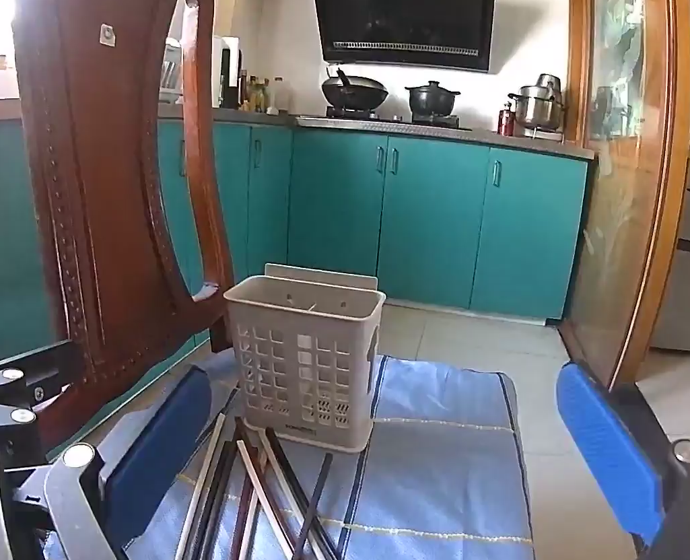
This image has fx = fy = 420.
camera depth of the spot at (628, 304) (m): 1.019
which nearer the spot at (229, 453) or the spot at (339, 115): spot at (229, 453)
est. distance the spot at (69, 114) to the spot at (229, 453) (m): 0.358
z offset the spot at (287, 42) from the spot at (133, 10) (m): 1.800
camera-to-spot at (69, 114) distance (m): 0.297
distance camera to the spot at (624, 139) (m): 1.152
